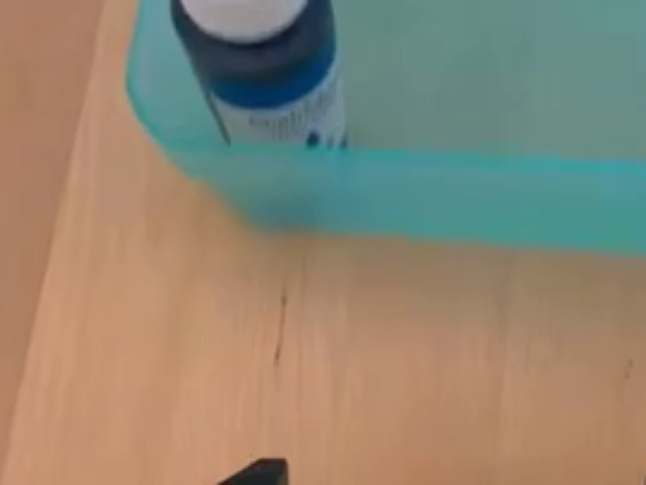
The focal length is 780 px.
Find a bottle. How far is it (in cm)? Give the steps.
Position in the image: (253, 15)
Edge pixels: (184, 42), (332, 23)
Size in the image = sqrt((332 - 184)**2 + (42 - 23)**2) = 149 px
Actual size ~ 3.1 cm
Distance from the camera = focal length * actual size / size in the image = 780 * 3.1 / 149 = 16.2 cm
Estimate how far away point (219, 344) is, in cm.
22.9
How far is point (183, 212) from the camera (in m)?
0.238
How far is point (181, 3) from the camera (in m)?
0.158
